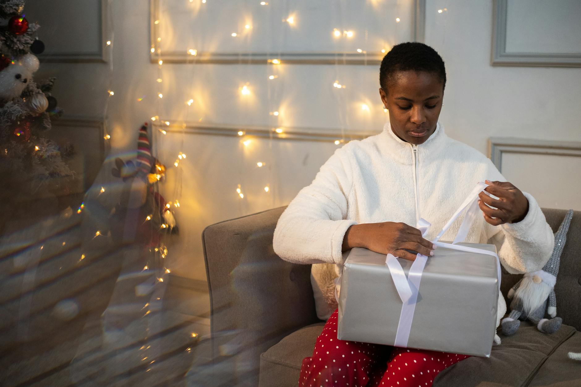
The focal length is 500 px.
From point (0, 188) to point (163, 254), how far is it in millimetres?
834

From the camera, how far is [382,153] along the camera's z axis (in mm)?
1261

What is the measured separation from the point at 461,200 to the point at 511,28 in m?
0.76

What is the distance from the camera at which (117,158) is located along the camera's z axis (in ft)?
7.88

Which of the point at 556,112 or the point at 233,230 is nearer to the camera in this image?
the point at 233,230

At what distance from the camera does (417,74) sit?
1.07m

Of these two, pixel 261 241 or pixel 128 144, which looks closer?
pixel 261 241

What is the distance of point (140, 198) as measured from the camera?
7.61ft

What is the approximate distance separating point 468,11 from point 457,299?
1.18 meters

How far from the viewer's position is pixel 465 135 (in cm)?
174

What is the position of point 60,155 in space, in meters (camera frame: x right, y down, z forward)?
(-1.07, -0.18, 2.32)

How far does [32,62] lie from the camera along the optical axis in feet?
6.37

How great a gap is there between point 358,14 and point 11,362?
1.69 meters

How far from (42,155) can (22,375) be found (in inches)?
39.1

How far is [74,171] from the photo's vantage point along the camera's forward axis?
239 cm

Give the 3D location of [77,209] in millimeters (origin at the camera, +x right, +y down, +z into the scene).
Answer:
(-1021, 79, 2391)

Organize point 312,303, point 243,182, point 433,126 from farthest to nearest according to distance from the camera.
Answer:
point 243,182 → point 312,303 → point 433,126

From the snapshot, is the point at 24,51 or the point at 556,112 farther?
the point at 24,51

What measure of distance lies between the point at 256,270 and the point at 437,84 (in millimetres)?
620

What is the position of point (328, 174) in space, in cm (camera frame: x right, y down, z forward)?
(10, -5, 125)

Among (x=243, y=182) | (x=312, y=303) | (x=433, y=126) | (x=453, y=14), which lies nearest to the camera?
(x=433, y=126)

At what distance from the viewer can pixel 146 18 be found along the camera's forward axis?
225 cm

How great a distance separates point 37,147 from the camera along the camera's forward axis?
2.14 m
